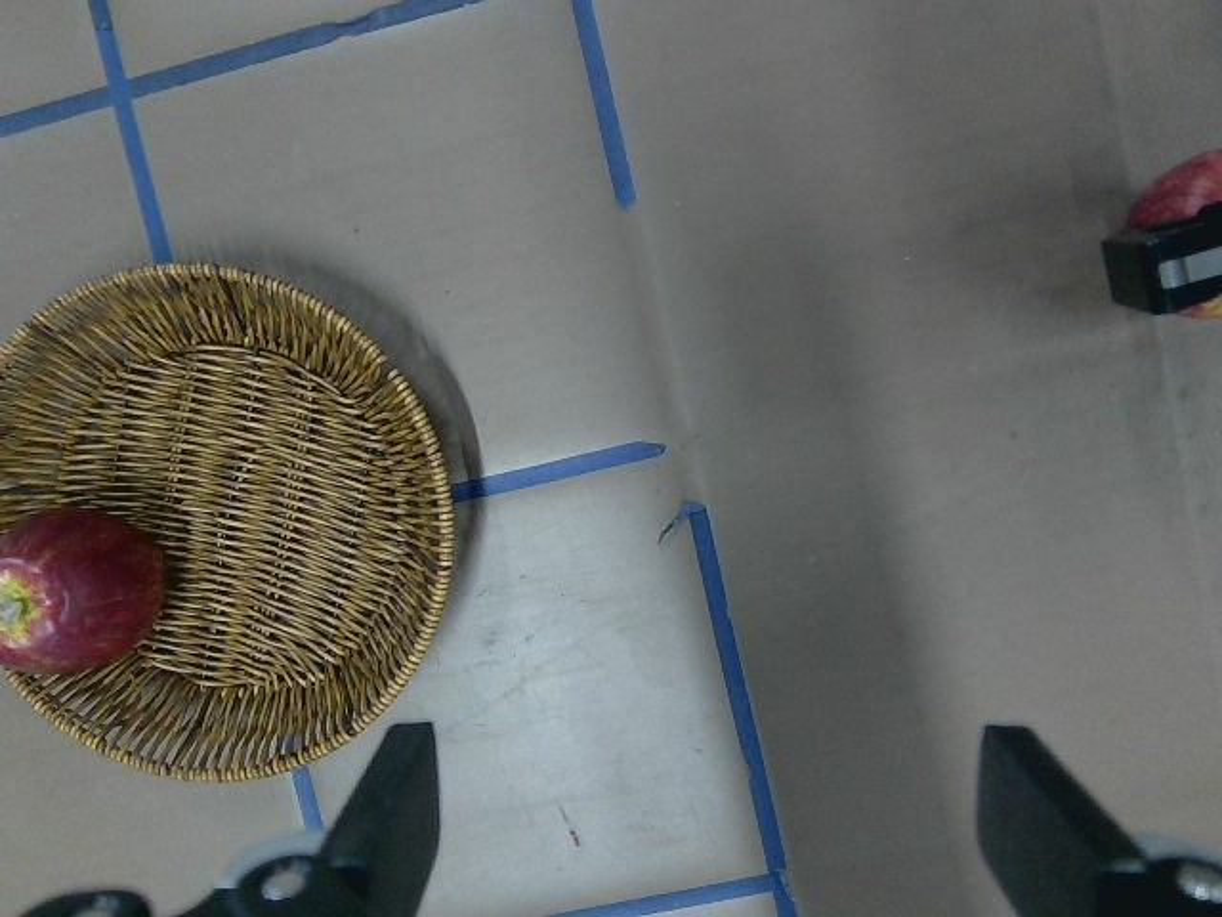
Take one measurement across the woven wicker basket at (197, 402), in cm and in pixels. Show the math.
Physical size ≈ 24.8 cm
Edge pixels: (227, 270), (227, 780)
Size in pixels = 780 - 270 = 510 px
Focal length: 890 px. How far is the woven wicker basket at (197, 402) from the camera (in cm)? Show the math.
Distance from the camera = focal length · physical size / size in pixels = 890 · 24.8 / 510 = 43.3 cm
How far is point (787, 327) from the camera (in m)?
0.44
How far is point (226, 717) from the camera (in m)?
0.46
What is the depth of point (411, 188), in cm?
44.0
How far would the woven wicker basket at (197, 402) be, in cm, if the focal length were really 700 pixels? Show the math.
Distance from the camera = focal length · physical size / size in pixels = 700 · 24.8 / 510 = 34.0 cm
